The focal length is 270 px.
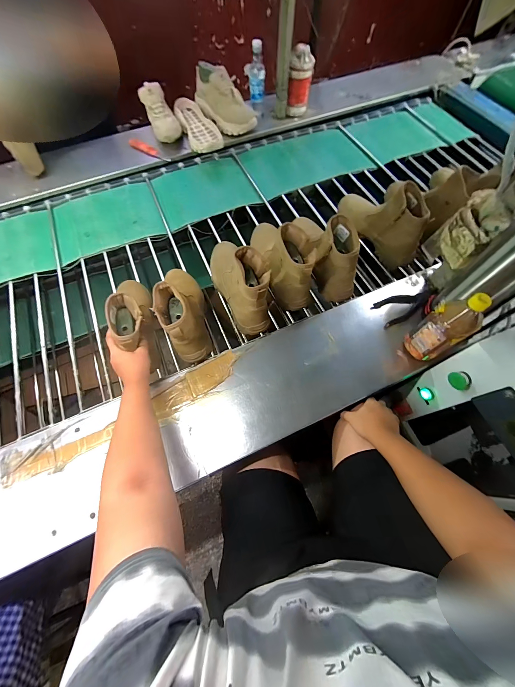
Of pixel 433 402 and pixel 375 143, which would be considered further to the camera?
pixel 375 143

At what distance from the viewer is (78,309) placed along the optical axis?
44.04 inches

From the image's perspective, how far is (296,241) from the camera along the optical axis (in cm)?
66.1

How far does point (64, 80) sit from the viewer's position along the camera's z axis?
1098 mm

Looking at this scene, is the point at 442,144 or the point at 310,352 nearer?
the point at 310,352

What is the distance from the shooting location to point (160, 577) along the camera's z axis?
0.819 ft

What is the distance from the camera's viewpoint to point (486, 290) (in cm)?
54.3

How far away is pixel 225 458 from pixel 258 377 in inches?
7.63

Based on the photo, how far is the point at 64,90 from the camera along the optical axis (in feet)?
3.678

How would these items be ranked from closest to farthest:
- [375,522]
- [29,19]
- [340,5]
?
[375,522] → [29,19] → [340,5]

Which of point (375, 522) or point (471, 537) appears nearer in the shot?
point (471, 537)

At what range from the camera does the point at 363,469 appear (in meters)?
0.546

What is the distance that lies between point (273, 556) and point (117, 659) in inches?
16.65

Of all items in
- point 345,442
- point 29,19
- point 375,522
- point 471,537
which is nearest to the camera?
point 471,537

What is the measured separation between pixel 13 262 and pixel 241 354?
854mm

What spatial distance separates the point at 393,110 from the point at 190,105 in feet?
3.208

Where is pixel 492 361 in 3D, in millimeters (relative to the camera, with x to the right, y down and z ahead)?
(442, 34, 499)

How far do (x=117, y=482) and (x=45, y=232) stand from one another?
3.202 ft

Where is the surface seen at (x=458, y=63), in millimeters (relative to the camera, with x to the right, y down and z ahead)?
(1093, -1523, 1445)

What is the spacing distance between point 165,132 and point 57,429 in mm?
1114

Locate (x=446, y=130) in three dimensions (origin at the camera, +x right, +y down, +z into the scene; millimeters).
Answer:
(870, -980, 1222)

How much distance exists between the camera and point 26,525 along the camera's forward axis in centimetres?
53.0

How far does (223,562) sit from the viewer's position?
1.827ft
